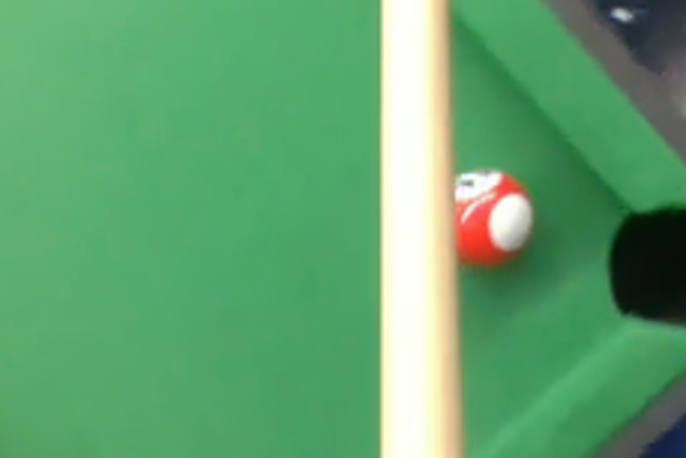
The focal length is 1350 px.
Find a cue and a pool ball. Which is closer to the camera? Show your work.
Cue: pixel (420, 372), depth ≈ 16.9 cm
Pool ball: pixel (492, 202), depth ≈ 34.1 cm
Comparison: 16.9 < 34.1
Answer: cue
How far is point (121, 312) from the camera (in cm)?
34.9
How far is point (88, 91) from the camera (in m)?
0.351
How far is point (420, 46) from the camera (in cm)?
19.0
